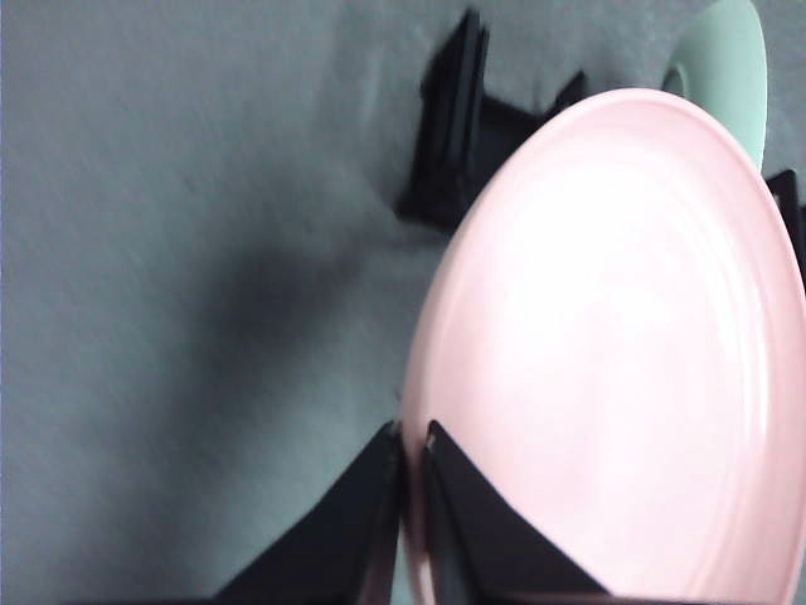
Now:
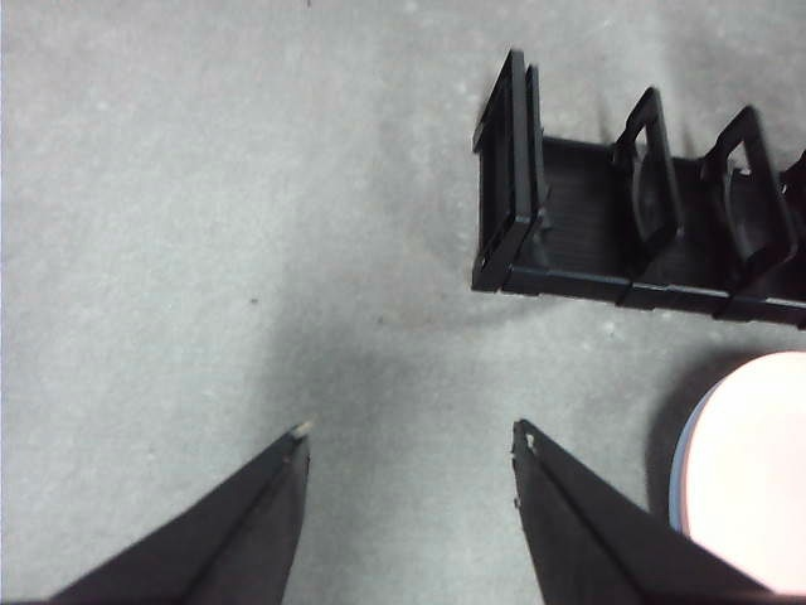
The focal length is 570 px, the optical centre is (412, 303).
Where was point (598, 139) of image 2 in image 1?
[530, 107]
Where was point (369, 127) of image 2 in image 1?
[326, 48]
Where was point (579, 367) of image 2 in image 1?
hidden
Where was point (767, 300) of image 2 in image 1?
hidden
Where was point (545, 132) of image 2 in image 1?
[487, 93]
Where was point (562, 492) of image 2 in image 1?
on the gripper
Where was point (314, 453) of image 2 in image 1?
[231, 333]
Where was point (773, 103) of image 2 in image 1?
hidden
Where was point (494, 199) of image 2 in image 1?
[429, 141]
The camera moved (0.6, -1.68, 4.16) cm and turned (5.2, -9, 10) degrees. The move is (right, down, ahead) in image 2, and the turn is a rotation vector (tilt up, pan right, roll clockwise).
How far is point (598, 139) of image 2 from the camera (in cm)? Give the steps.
Match in image 1: (530, 107)
Lens distortion: small
With the camera's turn undone = (530, 107) rotated by (-5.2, 9, -10) degrees = (589, 131)
Shift in x = 589 - 598 = -9 px, too small to triangulate
Estimated depth ≈ 42.7 cm
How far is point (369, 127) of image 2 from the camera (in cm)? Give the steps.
Match in image 1: (326, 48)
Lens distortion: small
With the camera's turn undone = (326, 48) rotated by (-5.2, 9, -10) degrees = (381, 121)
Shift in x = 381 - 369 = 12 px
Pixels from centre = 381 - 412 = -31 px
Depth = (focal length * move right - pixels from centre * move ahead) / shift = (570 * 0.6 - (-31) * 4.16) / 12 = (342 - (-128.96)) / 12 = 470.96 / 12 = 39.2 cm
